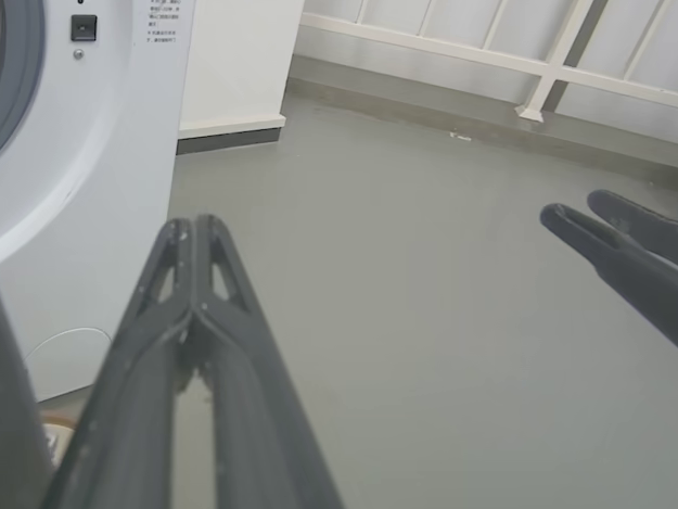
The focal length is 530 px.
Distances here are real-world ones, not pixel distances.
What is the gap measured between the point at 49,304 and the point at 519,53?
167.3 centimetres

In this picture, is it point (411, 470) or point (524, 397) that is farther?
point (524, 397)

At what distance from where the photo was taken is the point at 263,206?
3.708 ft

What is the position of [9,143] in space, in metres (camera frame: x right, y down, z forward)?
(-0.286, -0.095, 0.411)

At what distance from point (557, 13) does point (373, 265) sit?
113.6 cm

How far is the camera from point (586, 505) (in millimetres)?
798

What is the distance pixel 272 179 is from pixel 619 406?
0.751m

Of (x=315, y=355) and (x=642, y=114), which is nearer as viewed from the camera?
(x=315, y=355)

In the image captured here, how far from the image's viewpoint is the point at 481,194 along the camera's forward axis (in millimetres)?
1449

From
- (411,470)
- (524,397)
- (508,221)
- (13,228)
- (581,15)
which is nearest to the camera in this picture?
(13,228)

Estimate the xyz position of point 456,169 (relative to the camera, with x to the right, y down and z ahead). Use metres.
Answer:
(0.304, -0.230, 1.534)

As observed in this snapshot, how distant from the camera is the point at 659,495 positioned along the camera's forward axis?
0.847m

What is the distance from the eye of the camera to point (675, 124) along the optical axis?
1.844 m

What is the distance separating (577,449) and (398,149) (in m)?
0.900

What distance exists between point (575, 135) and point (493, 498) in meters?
1.329

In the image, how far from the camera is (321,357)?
0.854 m

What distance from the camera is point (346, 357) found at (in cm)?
87.1

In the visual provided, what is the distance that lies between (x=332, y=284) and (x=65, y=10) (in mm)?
698

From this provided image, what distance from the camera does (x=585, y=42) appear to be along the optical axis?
1757mm

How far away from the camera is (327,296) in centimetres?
97.0

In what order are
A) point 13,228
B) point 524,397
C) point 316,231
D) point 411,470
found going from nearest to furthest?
point 13,228 → point 411,470 → point 524,397 → point 316,231

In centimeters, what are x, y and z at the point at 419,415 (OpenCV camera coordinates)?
(10.6, 22.5, 82.8)

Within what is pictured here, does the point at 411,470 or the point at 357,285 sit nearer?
the point at 411,470
